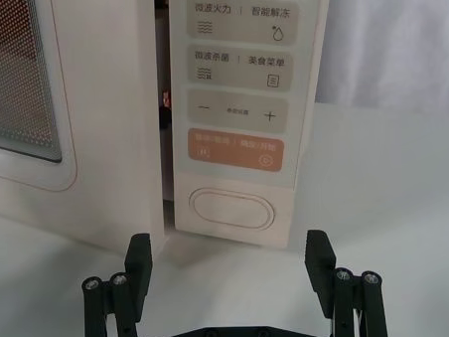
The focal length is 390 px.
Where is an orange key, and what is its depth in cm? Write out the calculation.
Position in the image: (234, 153)
Edges: (187, 142), (283, 156)
Span in the image = √((283 − 187)² + (156 − 142)²) = 97 px
Real span ≈ 5.9 cm
Depth = focal length × real span / span in the image = 390 × 5.9 / 97 = 23.7 cm
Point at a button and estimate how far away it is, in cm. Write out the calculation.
Position in the image: (232, 208)
Edges: (189, 202), (274, 215)
Span in the image = √((274 − 189)² + (215 − 202)²) = 86 px
Real span ≈ 5.7 cm
Depth = focal length × real span / span in the image = 390 × 5.7 / 86 = 25.8 cm
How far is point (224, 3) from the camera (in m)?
0.203
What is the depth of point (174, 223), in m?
0.304
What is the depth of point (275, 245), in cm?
26.8
